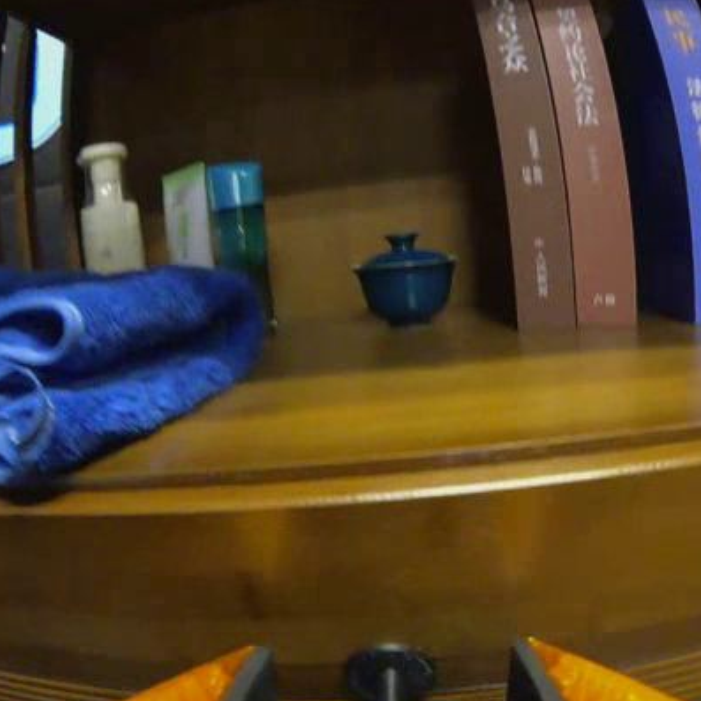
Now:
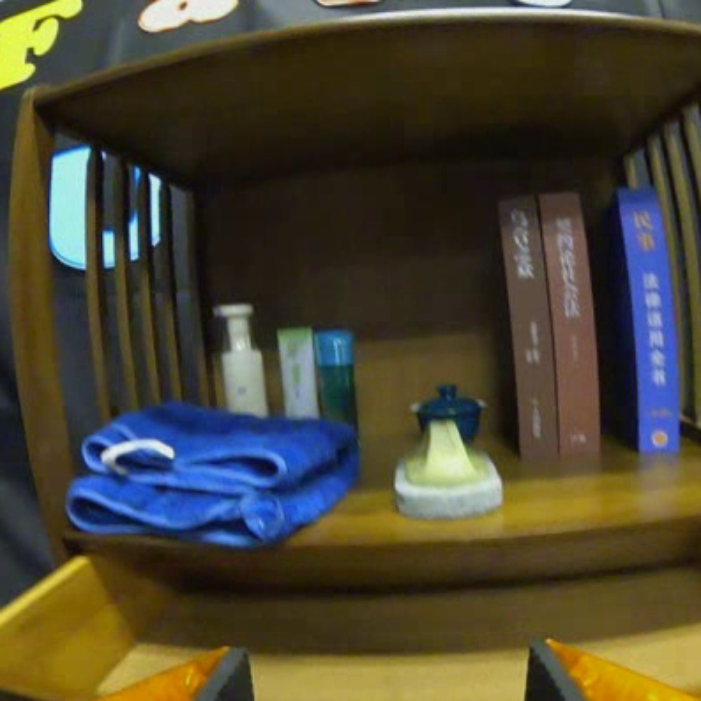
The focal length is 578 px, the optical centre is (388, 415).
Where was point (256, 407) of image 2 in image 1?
[116, 271]
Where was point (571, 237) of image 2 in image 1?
[578, 28]
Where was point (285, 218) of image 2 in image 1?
[186, 55]
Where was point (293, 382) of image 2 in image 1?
[181, 240]
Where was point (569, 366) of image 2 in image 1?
[588, 196]
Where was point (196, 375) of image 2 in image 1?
[66, 256]
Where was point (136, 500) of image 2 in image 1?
out of view
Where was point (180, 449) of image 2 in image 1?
out of view
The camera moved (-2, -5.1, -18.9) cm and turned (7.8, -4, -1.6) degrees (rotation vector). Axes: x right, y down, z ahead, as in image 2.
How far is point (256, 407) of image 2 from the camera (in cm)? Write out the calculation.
In image 1: (116, 271)
Lens distortion: too large to triangulate
Depth by eye ~ 58.0 cm
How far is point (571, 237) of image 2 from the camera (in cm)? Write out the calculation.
In image 1: (578, 28)
Lens distortion: too large to triangulate
Depth by eye ~ 47.8 cm
